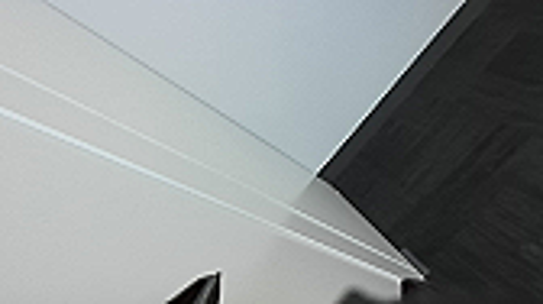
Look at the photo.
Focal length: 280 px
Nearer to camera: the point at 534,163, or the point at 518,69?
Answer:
point at 534,163
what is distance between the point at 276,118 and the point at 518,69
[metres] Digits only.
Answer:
0.835
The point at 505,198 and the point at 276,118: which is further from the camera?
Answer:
point at 276,118
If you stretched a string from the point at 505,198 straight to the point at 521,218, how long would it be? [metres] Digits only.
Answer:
0.065
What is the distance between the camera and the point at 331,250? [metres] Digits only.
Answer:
0.628
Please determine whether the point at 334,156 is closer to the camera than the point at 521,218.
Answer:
No
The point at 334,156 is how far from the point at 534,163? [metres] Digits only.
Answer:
0.653
